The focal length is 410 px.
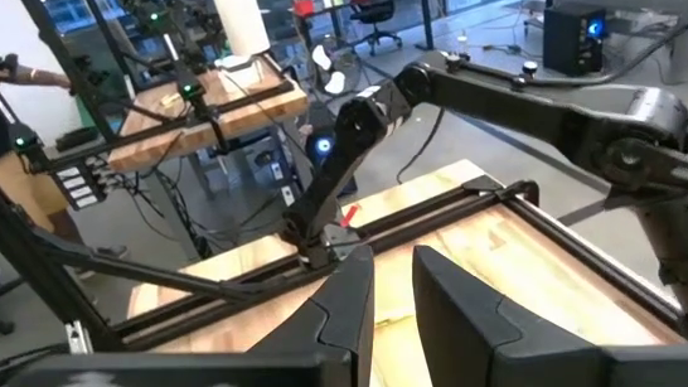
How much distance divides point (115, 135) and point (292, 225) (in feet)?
4.31

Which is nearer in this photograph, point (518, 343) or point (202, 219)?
point (518, 343)

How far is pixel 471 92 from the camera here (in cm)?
36.7

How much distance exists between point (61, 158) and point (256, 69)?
35.55 inches

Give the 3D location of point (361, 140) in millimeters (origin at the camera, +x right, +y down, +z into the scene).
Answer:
(19, -59, 459)

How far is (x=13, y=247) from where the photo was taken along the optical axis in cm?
54.2

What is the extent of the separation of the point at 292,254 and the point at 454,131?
245.2 centimetres

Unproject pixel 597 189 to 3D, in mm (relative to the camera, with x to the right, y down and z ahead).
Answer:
(1313, -20, 2052)

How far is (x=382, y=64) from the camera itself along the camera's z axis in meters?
4.60

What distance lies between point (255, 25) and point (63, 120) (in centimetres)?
261.6

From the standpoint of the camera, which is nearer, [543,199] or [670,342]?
[670,342]

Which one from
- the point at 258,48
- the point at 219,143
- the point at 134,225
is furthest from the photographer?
the point at 134,225

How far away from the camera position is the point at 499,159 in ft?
8.25

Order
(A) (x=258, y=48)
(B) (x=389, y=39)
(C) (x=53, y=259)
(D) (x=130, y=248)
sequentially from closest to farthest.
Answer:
1. (C) (x=53, y=259)
2. (A) (x=258, y=48)
3. (D) (x=130, y=248)
4. (B) (x=389, y=39)

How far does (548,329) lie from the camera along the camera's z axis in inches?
2.49

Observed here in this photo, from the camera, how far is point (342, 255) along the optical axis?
71.9cm

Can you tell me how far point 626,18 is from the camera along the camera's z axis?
312.1 cm

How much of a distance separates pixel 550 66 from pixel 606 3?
0.60 metres

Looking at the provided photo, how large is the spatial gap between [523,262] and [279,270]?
16.48 inches

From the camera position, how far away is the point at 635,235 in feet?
5.65

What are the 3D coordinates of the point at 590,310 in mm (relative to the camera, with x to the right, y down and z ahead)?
(337, 160, 541)

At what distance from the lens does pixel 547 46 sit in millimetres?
3470

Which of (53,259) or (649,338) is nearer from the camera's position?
(649,338)
